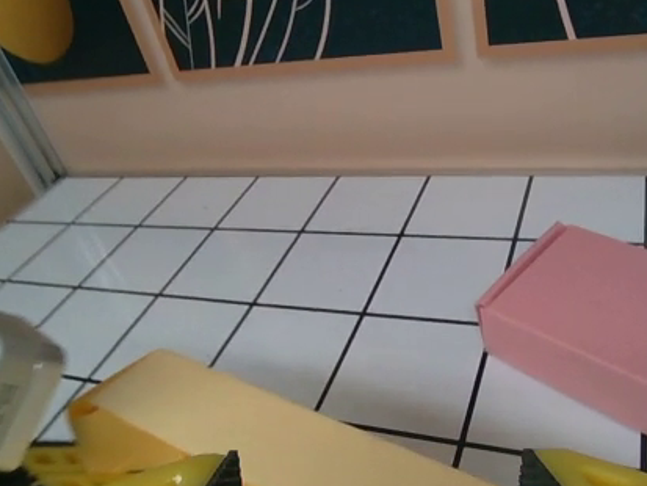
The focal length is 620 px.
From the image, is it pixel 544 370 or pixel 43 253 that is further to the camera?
pixel 43 253

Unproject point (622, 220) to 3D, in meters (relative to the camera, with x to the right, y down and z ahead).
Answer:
(0.242, -0.018, 0.484)

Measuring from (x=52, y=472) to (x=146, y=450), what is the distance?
3.8cm

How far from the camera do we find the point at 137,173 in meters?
0.79

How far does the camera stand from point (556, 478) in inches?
2.98

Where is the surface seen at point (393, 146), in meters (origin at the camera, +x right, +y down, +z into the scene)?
(0.075, -0.102, 0.655)

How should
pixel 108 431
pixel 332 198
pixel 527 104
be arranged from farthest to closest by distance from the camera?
pixel 332 198 → pixel 527 104 → pixel 108 431

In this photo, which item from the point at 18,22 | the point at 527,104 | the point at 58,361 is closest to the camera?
the point at 58,361

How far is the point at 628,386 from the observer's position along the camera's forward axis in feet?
1.05

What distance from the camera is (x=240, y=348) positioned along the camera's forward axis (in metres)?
0.48

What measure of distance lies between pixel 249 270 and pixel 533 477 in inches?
19.02

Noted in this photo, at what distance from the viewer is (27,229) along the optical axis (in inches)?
29.10

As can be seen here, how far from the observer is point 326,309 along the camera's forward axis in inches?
19.29

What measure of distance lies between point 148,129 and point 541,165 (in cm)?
47.3

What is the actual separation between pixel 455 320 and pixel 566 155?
0.789 feet

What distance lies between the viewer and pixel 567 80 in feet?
1.78

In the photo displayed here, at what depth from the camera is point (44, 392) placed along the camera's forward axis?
0.20 metres

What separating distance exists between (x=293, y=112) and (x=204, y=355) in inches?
12.12

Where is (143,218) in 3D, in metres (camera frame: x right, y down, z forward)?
(-0.195, -0.026, 0.690)

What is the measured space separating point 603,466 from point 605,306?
0.31 meters

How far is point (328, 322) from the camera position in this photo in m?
0.48

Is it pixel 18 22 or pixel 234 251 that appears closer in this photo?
pixel 234 251

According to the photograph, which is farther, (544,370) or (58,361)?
(544,370)
